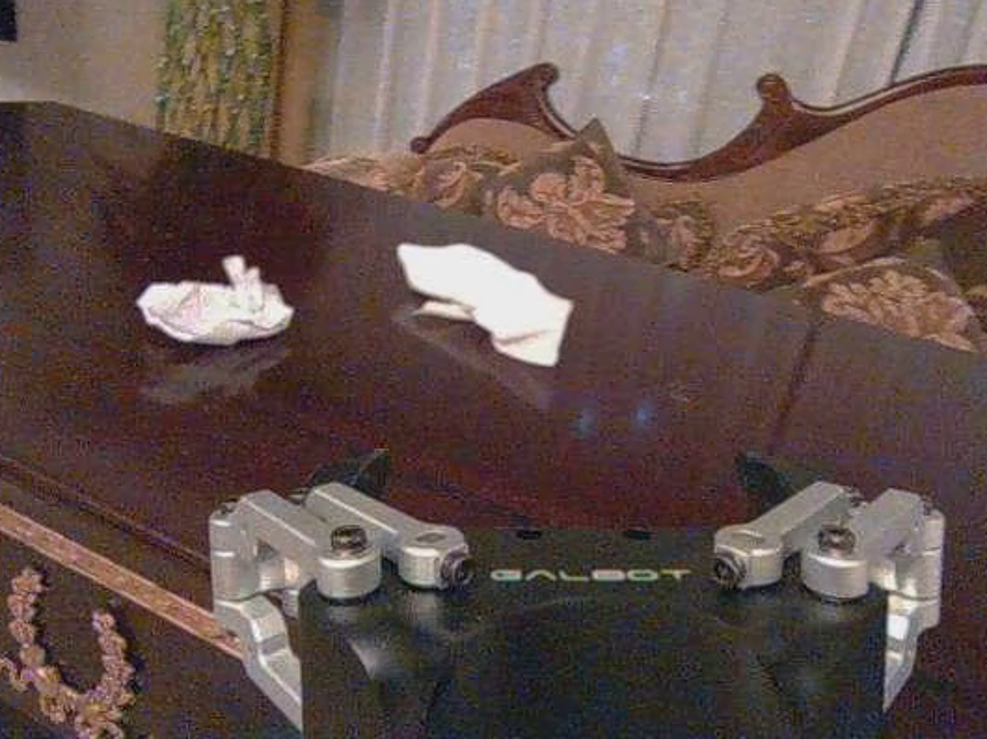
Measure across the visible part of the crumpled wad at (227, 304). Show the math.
Real size ≈ 6.0 cm
Edge pixels: (159, 329), (276, 287)
Apparent size = √((276 - 159)² + (329 - 287)²) = 124 px
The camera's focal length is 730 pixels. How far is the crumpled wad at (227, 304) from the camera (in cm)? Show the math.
Distance from the camera = focal length · real size / apparent size = 730 · 6.0 / 124 = 35.3 cm
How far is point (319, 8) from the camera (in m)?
2.74
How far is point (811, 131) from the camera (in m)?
1.72
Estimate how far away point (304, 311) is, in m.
0.41
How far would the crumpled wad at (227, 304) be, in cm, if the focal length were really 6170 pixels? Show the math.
Distance from the camera = focal length · real size / apparent size = 6170 · 6.0 / 124 = 298.5 cm
